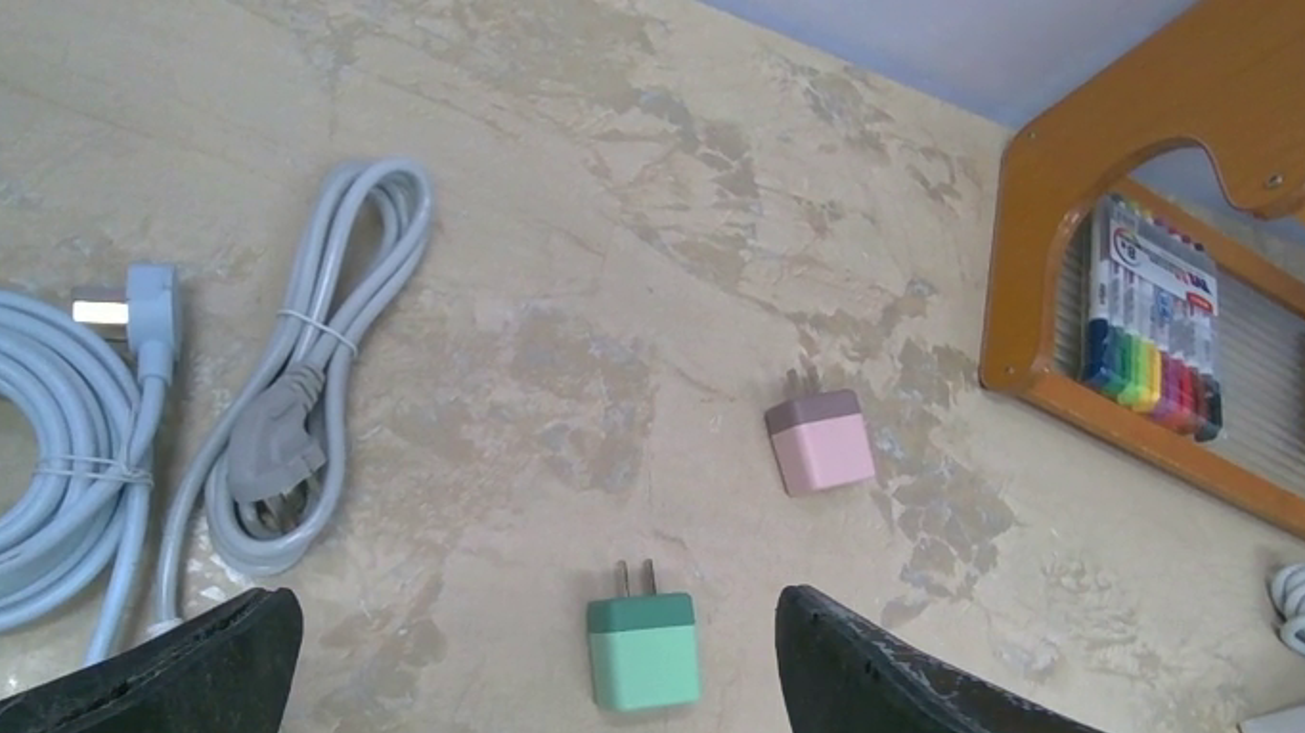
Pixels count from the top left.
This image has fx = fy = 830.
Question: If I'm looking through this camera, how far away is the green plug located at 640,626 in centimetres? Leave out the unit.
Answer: 33.7

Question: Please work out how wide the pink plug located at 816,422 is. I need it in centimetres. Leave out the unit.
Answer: 4.5

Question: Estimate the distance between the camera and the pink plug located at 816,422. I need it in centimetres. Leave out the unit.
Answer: 39.2

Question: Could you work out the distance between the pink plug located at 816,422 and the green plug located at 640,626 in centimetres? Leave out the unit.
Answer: 13.5

